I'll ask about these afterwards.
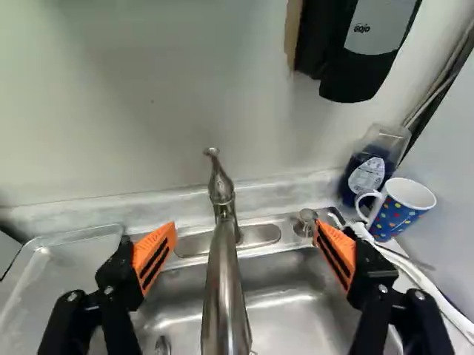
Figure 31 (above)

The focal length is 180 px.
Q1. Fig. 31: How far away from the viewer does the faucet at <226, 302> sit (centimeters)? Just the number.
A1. 17.1

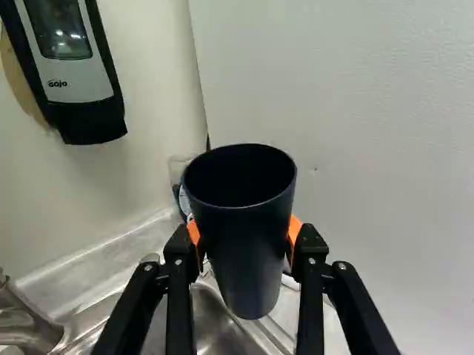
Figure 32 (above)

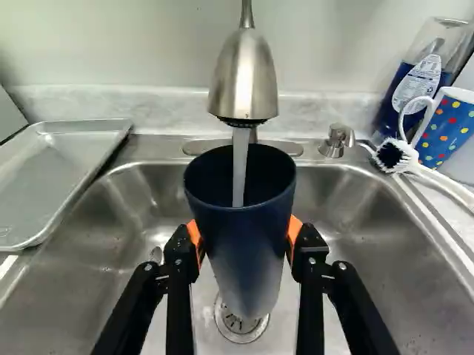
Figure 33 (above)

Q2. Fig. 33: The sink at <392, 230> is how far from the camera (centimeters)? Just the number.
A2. 31.4

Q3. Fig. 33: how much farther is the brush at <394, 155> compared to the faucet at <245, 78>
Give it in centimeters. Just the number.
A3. 21.1

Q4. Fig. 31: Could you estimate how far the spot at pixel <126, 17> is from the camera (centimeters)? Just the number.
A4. 22.3

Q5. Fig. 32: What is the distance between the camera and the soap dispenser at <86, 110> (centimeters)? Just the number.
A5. 25.0

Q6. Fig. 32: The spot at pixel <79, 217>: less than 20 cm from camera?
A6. No.

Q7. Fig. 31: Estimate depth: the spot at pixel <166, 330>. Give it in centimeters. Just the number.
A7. 45.8

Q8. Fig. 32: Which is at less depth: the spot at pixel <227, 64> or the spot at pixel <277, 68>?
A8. spot at pixel <277, 68>

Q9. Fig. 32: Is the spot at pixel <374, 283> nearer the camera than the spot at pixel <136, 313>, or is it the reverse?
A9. spot at pixel <136, 313>

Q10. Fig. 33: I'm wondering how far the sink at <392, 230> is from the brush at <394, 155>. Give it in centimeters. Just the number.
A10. 13.7

